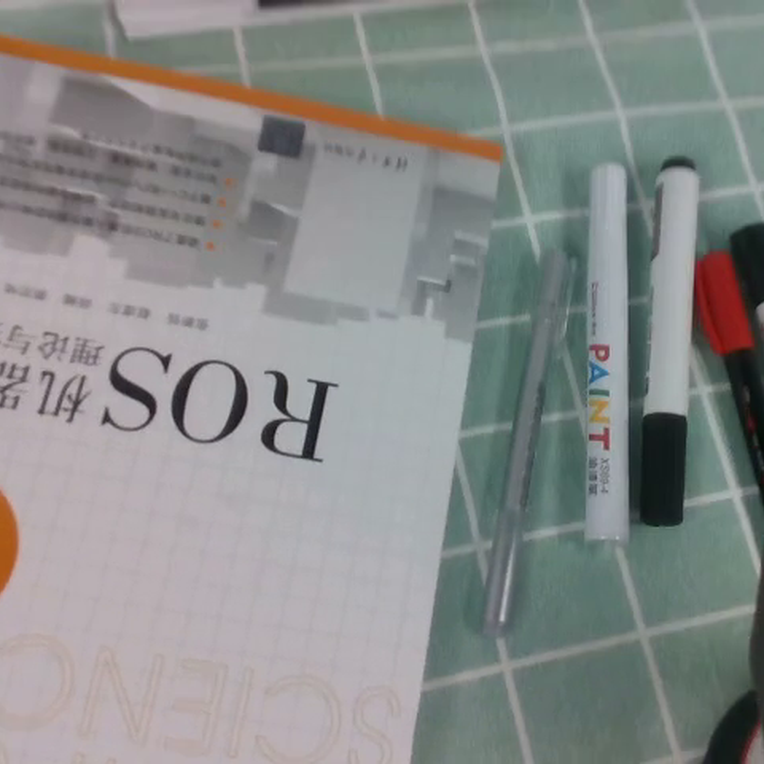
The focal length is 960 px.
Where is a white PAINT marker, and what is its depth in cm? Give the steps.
Pixel: (607, 358)
Endpoints: (588, 353), (627, 353)
Apparent size = 627 - 588 = 39 px
Real size ~ 1.4 cm
Distance = focal length * real size / apparent size = 960 * 1.4 / 39 = 34.5 cm
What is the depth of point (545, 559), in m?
0.324
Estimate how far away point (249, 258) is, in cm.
32.8
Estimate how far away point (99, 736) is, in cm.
27.2
